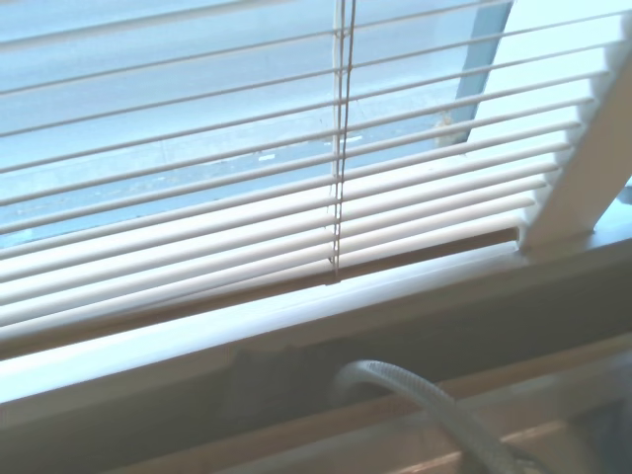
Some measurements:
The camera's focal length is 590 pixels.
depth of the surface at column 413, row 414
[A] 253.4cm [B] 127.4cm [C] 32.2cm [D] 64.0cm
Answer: [C] 32.2cm
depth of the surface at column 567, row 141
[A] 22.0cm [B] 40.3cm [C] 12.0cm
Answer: [B] 40.3cm
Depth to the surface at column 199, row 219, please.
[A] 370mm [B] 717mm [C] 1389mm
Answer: [A] 370mm
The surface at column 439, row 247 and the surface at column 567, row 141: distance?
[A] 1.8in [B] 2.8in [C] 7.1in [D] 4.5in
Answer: [D] 4.5in
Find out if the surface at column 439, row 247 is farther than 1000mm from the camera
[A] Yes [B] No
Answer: [B] No
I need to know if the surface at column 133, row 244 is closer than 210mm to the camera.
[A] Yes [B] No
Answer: [B] No
